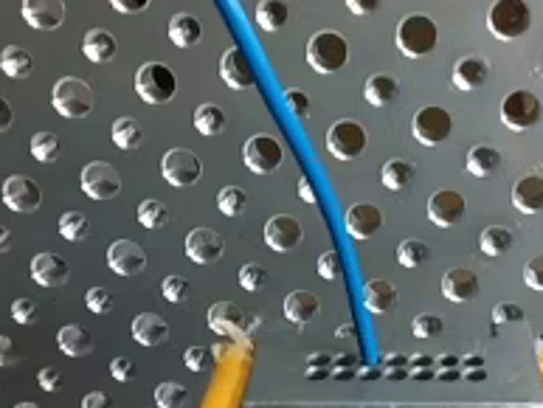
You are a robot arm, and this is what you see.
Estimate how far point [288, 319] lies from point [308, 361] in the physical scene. 7.0 centimetres
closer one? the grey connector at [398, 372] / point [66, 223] the grey connector at [398, 372]
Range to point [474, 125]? 18.8 centimetres
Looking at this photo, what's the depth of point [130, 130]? 20.7 centimetres
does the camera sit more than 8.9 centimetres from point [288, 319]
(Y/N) Y
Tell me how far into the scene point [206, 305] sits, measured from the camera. 21.5 centimetres
